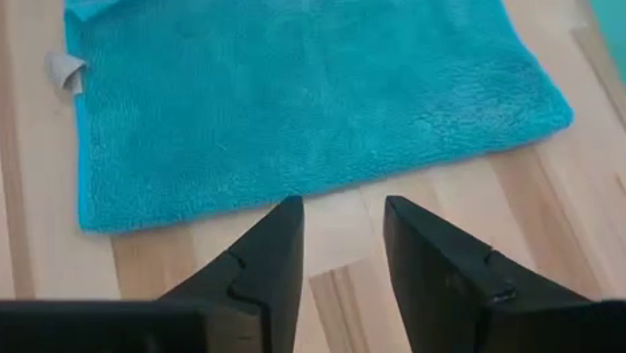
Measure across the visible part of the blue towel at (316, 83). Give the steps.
Physical size: about 28.7 cm
Opposite edges: (77, 113), (533, 57)
Apparent size = sqrt((533 - 77)^2 + (113 - 57)^2) = 459 px
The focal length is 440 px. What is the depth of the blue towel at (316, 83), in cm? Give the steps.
Depth = focal length * physical size / apparent size = 440 * 28.7 / 459 = 27.5 cm
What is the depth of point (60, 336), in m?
0.036
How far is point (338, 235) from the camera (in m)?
0.231
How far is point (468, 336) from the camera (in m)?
0.064
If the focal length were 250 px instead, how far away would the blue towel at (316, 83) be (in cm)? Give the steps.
Depth = focal length * physical size / apparent size = 250 * 28.7 / 459 = 15.6 cm
